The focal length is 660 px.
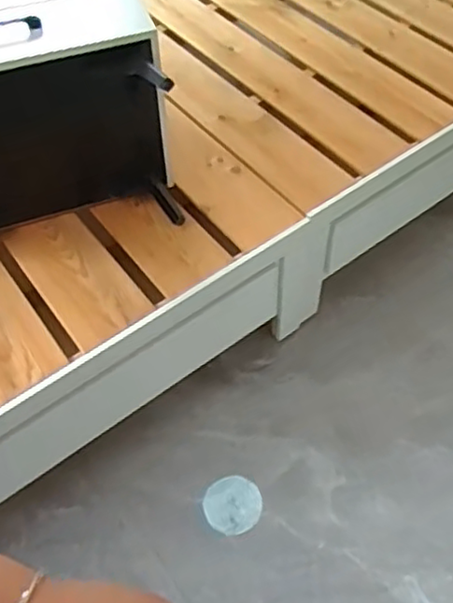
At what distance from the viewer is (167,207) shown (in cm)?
121.2

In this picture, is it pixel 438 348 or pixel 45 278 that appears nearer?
pixel 45 278

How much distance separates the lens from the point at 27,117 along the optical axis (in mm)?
1027

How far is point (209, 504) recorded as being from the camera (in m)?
1.30

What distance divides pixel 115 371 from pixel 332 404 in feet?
1.65

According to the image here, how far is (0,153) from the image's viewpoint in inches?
42.44

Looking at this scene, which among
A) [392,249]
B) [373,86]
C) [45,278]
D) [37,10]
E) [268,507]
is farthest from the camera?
[392,249]

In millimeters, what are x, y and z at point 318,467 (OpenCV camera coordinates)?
(180, 318, 1334)

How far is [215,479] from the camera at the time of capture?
1.32m

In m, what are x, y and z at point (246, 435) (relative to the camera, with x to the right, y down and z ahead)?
(0.040, 0.266, 1.379)

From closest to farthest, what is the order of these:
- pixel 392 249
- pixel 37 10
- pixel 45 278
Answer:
pixel 37 10
pixel 45 278
pixel 392 249

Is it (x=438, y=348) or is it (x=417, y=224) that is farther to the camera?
(x=417, y=224)

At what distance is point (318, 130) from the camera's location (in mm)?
1428

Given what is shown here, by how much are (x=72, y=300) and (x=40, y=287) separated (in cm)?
6.8

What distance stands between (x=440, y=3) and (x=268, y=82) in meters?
0.51

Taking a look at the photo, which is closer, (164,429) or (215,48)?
(164,429)

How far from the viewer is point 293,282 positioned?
4.449 feet

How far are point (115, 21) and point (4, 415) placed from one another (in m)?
0.63

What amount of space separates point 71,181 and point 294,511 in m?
0.74

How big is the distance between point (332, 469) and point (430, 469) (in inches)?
7.53

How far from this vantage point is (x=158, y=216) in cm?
120.4

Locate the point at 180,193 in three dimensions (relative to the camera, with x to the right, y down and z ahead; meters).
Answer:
(-0.088, -0.210, 1.253)

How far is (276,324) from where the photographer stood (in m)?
1.44
